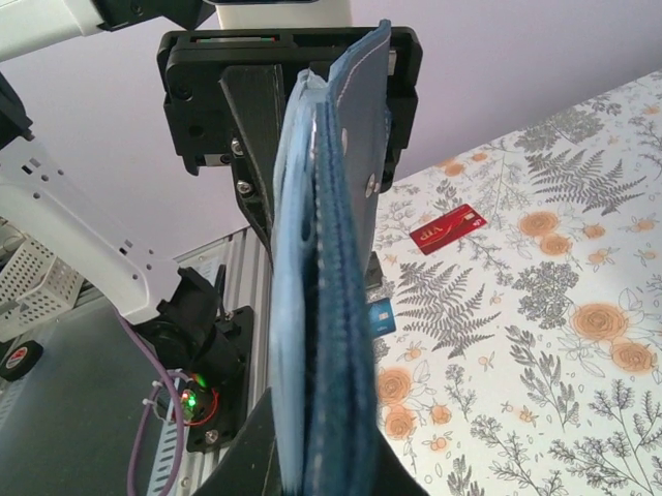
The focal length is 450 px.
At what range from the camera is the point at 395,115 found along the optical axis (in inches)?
7.78

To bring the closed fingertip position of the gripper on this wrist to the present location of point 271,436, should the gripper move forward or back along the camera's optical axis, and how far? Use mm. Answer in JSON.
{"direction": "back", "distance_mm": 27}

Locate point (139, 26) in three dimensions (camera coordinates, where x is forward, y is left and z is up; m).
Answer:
(0.579, 0.257, 0.297)

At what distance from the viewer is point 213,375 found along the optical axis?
50.4 cm

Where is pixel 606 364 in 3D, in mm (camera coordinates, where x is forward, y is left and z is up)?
(375, -227, -96)

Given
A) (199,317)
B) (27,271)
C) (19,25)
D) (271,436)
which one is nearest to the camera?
(271,436)

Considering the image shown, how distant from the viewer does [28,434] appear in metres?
0.622

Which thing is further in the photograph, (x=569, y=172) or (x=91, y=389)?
(x=91, y=389)

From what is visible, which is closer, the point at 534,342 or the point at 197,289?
the point at 534,342

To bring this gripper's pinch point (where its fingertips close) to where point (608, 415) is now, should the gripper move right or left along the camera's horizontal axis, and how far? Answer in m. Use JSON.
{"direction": "right", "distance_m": 0.215}

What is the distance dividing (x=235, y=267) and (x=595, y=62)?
0.616 meters

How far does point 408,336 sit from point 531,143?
0.345m

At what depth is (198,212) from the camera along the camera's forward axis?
2.515ft

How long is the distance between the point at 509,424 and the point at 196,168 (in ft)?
1.066

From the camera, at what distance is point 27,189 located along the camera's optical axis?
34.7cm

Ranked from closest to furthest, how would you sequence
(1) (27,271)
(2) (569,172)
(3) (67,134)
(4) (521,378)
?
(4) (521,378) → (2) (569,172) → (3) (67,134) → (1) (27,271)

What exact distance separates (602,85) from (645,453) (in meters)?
0.556

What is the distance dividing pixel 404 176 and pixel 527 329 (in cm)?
37.3

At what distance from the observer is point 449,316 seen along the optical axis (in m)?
0.476

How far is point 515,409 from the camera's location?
37.8 centimetres

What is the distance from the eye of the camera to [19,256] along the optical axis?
101.3 cm

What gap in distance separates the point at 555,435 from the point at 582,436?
0.059ft

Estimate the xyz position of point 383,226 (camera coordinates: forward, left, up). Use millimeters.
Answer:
(633, -73, 30)

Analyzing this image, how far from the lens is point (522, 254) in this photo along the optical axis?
494 millimetres

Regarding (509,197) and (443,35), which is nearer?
(509,197)

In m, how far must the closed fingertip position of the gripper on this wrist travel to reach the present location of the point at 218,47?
0.131

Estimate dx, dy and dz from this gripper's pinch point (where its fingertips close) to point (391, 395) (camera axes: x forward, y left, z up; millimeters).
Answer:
(341, -62, -109)
